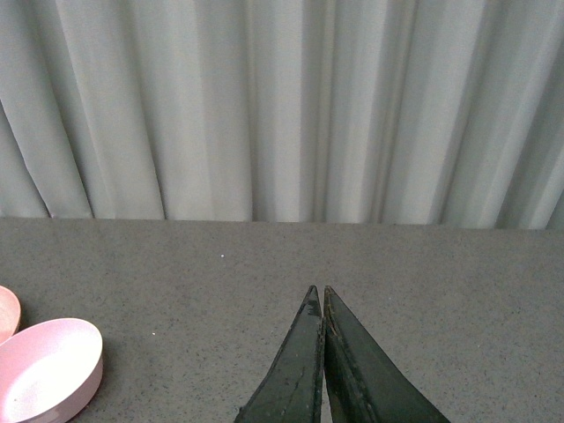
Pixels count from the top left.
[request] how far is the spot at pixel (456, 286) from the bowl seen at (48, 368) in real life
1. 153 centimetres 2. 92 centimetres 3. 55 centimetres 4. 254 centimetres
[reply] 3
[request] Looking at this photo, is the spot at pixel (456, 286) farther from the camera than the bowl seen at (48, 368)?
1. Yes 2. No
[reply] 1
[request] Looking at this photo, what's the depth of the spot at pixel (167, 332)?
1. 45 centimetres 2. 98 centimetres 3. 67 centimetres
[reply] 1
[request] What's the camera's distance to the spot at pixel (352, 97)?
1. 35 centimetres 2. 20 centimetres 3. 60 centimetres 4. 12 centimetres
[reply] 3
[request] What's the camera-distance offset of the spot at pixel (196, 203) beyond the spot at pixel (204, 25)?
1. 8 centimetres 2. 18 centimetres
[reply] 2
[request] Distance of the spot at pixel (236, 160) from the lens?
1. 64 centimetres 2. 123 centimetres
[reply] 1
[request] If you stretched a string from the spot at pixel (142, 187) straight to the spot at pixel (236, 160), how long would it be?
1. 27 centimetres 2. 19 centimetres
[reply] 2
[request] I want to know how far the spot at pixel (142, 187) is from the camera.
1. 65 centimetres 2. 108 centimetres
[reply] 1
